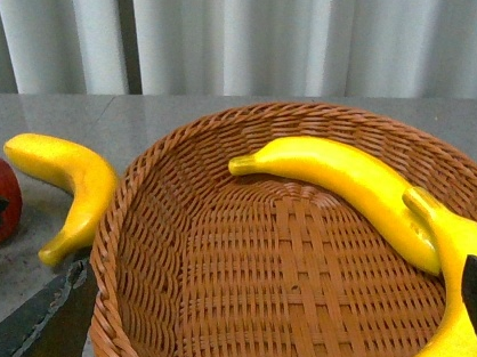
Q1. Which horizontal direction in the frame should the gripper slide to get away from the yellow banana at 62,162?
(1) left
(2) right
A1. 2

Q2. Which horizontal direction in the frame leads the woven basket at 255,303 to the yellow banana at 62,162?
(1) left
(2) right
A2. 1

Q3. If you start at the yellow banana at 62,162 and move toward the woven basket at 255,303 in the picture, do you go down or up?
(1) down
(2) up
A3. 1

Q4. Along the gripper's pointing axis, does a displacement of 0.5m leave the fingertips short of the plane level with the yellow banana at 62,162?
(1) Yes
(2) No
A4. 2

